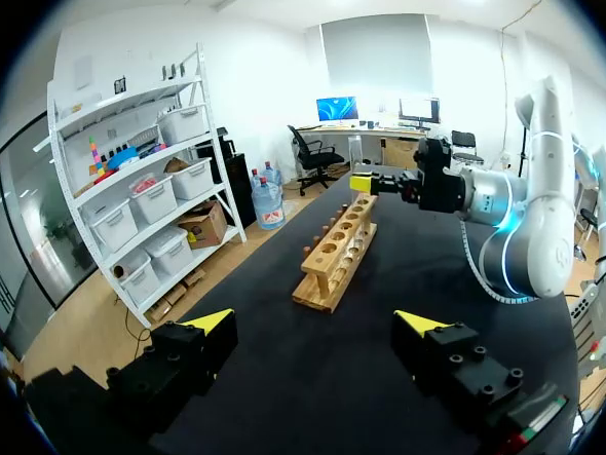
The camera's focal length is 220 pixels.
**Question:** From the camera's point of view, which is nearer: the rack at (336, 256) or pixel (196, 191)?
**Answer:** Pretty sure it's the rack at (336, 256).

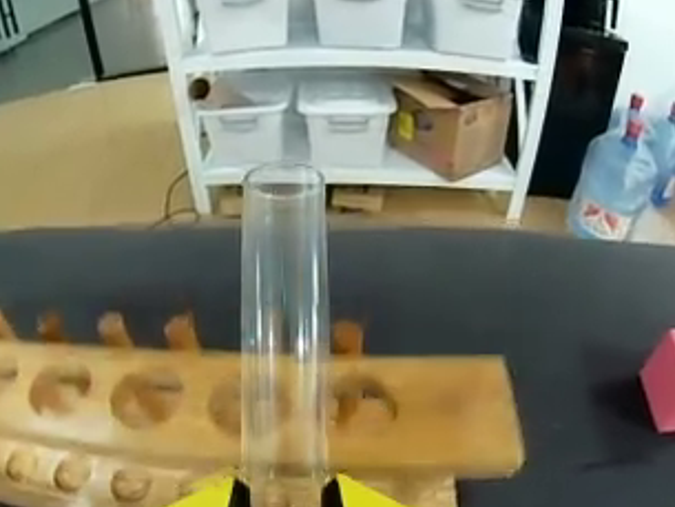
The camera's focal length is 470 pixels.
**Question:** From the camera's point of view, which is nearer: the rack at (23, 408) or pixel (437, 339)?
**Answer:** Pretty sure it's the rack at (23, 408).

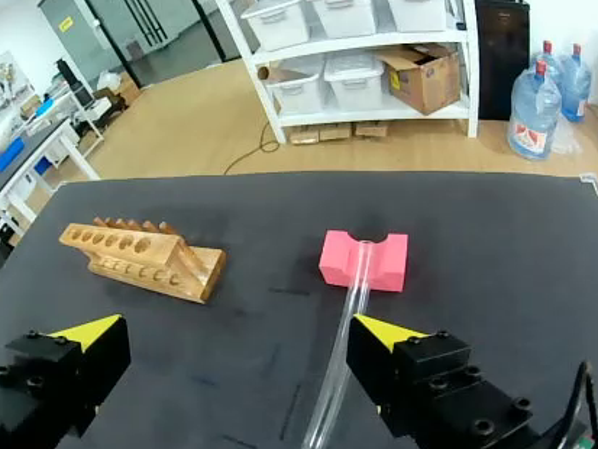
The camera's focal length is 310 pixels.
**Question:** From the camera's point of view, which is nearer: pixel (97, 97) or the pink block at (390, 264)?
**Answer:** Pretty sure it's the pink block at (390, 264).

